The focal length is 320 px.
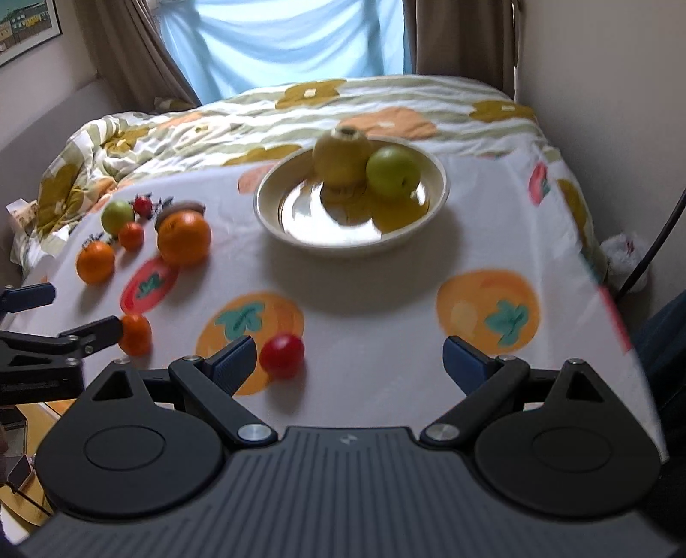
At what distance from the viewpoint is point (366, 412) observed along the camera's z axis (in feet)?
0.646

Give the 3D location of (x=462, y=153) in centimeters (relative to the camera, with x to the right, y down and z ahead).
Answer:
(28.8, -27.9, 72.8)

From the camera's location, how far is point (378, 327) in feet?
0.787

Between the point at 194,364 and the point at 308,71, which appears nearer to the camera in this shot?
the point at 194,364

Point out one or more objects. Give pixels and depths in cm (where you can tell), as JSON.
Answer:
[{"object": "cream round ceramic bowl", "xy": [275, 214]}, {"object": "green apple", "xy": [392, 171], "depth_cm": 30.0}, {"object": "yellow pomegranate-like fruit", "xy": [342, 156], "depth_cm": 32.3}, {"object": "small glossy red tomato", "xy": [282, 355], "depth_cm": 21.1}]

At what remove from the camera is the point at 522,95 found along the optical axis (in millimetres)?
1116

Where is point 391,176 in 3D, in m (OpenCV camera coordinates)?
(0.043, -0.086, 0.300)

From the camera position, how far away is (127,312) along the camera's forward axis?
28.1cm

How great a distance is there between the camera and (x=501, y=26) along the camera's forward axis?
0.982m

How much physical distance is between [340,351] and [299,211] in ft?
0.554

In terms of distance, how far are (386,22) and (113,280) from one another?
1.591 m

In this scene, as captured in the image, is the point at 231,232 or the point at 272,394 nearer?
the point at 272,394

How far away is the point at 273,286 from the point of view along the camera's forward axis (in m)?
0.280

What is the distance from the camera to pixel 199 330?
257 millimetres

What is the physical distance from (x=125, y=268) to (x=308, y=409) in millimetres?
296

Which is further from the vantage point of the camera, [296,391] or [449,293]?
[449,293]

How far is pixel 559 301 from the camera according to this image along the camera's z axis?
19.8cm

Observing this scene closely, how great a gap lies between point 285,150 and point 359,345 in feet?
2.410
